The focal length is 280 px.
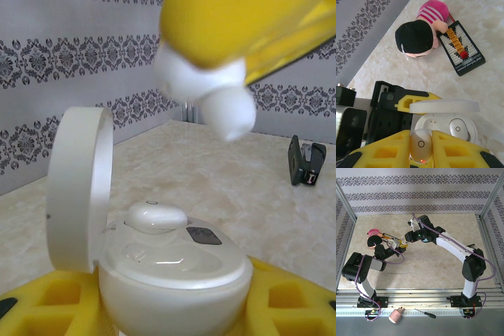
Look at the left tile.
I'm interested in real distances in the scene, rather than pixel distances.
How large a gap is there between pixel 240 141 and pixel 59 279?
0.609 m

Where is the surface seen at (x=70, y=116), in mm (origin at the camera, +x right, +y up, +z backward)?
(-24, 13, -69)

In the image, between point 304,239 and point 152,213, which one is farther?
point 304,239

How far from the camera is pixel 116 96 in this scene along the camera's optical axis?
0.636m

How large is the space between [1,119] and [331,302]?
1.644 feet

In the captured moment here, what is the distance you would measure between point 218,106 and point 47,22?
52.3cm

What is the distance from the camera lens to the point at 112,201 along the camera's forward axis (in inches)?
17.06

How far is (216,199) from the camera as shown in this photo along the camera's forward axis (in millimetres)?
424

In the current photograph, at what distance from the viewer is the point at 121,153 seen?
2.009 feet

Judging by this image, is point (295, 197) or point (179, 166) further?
point (179, 166)

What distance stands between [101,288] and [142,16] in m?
0.699

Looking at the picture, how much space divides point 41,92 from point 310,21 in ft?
1.686

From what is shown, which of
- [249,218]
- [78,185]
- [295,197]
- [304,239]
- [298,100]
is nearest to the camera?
[78,185]

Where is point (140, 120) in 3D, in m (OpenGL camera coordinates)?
(-0.071, 0.124, -0.725)

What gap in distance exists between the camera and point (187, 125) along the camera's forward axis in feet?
2.561

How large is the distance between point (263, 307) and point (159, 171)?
45.9 cm

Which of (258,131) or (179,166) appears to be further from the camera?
(258,131)

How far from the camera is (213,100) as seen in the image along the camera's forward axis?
61mm

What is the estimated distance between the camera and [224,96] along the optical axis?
0.199ft

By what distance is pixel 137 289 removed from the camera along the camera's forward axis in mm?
63

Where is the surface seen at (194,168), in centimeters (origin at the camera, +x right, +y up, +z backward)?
(5.0, -0.1, -52.8)

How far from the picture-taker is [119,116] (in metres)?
0.658

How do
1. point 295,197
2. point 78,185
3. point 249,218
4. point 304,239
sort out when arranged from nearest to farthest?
point 78,185 → point 304,239 → point 249,218 → point 295,197
